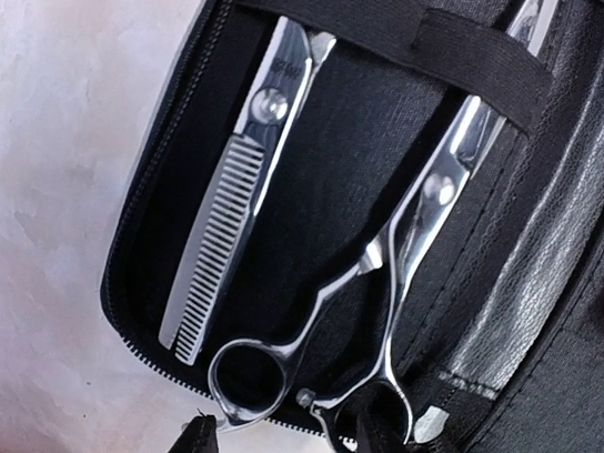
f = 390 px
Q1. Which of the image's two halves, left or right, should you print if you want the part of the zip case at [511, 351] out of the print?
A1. left

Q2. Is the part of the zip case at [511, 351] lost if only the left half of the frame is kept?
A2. yes

